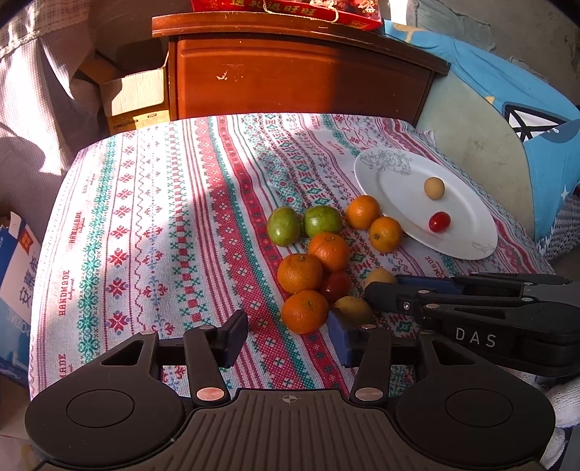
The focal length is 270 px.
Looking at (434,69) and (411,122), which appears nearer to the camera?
(434,69)

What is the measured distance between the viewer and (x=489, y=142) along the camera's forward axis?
333 millimetres

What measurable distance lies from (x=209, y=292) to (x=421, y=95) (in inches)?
20.09

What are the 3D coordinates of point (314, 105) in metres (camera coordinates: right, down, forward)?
(0.037, -0.230, 0.388)

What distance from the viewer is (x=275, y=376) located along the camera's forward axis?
15.4cm

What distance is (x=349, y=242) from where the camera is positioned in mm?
238

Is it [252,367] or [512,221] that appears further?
[512,221]

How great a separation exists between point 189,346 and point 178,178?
8.81 inches

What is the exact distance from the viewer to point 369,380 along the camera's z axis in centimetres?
6.6

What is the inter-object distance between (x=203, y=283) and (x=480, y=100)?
1.625ft

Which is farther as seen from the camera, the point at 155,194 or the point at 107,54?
the point at 107,54

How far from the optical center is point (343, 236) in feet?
0.795

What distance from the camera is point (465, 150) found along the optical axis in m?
0.386

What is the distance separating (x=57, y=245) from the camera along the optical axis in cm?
17.9

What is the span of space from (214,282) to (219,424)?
0.149m

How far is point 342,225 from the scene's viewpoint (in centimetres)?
25.2

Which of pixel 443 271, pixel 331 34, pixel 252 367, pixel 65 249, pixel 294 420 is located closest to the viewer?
pixel 294 420

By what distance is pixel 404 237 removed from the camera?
10.09 inches

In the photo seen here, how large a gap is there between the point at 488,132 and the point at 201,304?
1.573ft

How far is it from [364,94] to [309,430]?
47.3cm

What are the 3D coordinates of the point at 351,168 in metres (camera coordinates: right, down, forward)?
(0.075, -0.103, 0.323)

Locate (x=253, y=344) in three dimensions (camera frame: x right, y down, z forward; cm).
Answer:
(-2.5, 6.1, 16.6)

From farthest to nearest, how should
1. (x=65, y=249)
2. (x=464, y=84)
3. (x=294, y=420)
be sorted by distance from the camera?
(x=464, y=84) > (x=65, y=249) > (x=294, y=420)
